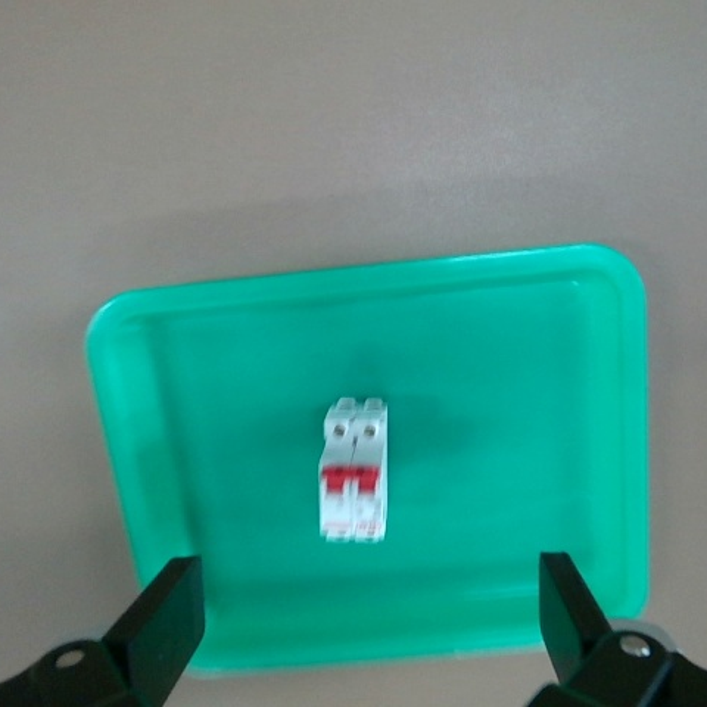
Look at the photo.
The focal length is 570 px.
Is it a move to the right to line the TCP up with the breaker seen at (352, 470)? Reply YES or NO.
NO
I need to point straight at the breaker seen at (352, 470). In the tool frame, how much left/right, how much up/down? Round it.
2 centimeters left, 2 centimeters down
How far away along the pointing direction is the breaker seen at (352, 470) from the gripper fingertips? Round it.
15 centimeters
